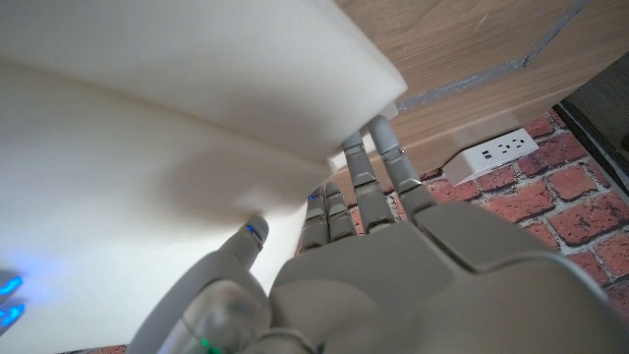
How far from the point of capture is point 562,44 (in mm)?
209

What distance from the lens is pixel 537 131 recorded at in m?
0.51

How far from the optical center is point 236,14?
73 mm

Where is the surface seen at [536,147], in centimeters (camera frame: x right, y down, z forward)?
(42.0, -6.1, 40.6)

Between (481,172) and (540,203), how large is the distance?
0.559ft

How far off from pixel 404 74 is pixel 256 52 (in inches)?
5.05

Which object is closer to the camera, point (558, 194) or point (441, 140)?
point (441, 140)

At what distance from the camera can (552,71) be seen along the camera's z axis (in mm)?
250

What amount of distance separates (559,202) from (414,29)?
1.866 ft

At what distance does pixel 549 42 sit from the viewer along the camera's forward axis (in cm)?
19.8

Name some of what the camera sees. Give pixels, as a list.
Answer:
- foam (197, 117)

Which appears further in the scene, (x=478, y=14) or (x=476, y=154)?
(x=476, y=154)

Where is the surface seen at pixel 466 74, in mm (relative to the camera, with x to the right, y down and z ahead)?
(140, -89, 196)

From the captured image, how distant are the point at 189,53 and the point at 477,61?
0.722 feet

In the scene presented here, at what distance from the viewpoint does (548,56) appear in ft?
0.72

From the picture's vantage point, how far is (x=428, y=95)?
205 mm

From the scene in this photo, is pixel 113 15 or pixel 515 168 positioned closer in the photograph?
pixel 113 15

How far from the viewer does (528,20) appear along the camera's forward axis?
162mm
